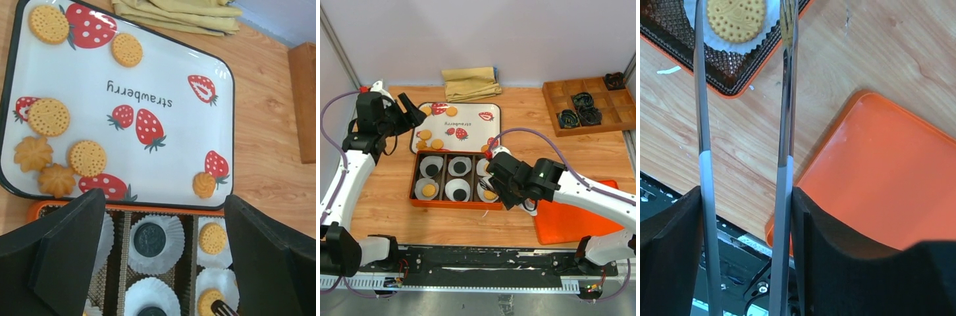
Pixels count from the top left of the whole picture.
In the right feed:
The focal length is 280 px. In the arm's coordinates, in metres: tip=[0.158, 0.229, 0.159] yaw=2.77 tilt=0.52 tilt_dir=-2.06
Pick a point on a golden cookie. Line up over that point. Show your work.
Golden cookie: at (736, 18)
Spot straight below the gripper: (743, 127)
Error right in the image ≈ -0.005 m
Error up in the image ≈ 0.097 m
Image right, in the arm's axes = (cos(yaw), sin(yaw)) = (cos(2.77), sin(2.77)) = (-0.932, 0.363)
Image up, in the arm's axes = (-sin(yaw), cos(yaw)) = (-0.363, -0.932)
Move = error right · image right + error up · image up = -0.005 · (-0.932, 0.363) + 0.097 · (-0.363, -0.932) = (-0.031, -0.092) m
Target = tip + move = (0.158, 0.229) + (-0.031, -0.092) = (0.127, 0.137) m
Distance to move = √((-0.031)² + (-0.092)²) = 0.097 m
Lined up before moving (within 0.02 m)? 0.097 ≥ 0.02, so no
